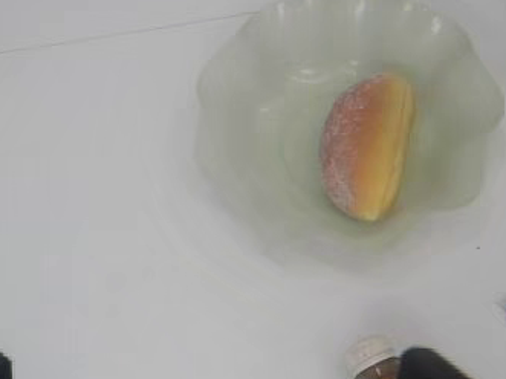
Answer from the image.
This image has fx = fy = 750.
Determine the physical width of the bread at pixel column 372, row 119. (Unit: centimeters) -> I'd say 5.9 cm.
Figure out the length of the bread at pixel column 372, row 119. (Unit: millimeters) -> Probably 110 mm.
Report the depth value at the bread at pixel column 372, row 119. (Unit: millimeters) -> Maybe 531 mm.
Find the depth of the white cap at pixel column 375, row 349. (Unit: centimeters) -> Looks like 49.1 cm.
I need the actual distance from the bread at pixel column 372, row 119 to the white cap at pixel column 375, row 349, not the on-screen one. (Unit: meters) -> roughly 0.159 m
